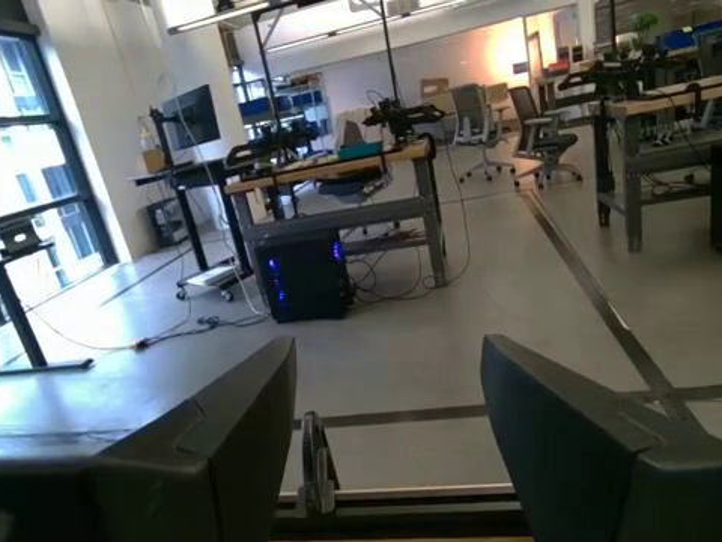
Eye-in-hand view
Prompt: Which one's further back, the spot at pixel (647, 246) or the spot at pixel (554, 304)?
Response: The spot at pixel (647, 246).

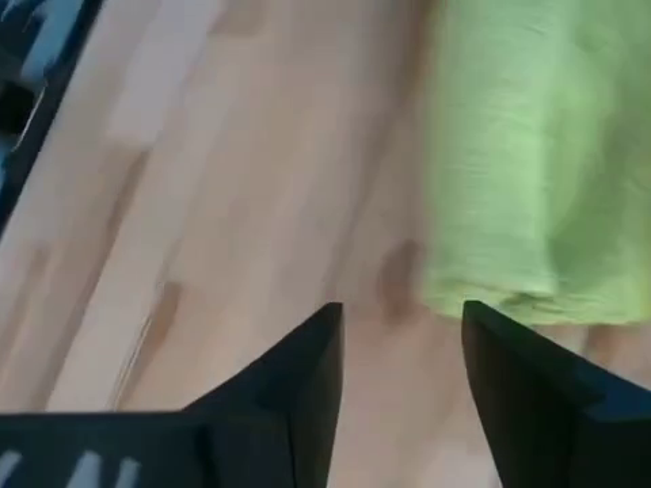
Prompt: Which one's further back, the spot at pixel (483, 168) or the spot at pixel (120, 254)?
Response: The spot at pixel (120, 254).

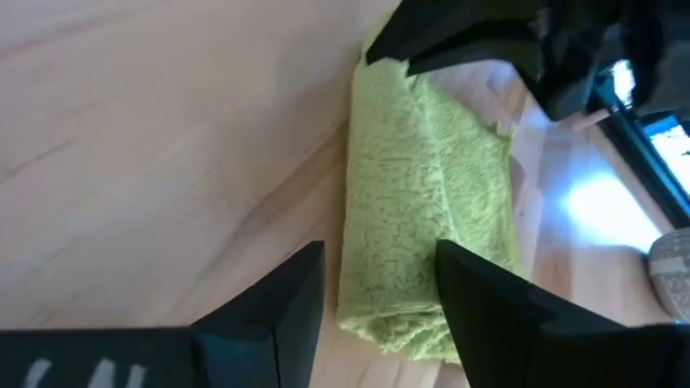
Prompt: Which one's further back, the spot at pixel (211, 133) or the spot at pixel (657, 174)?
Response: The spot at pixel (657, 174).

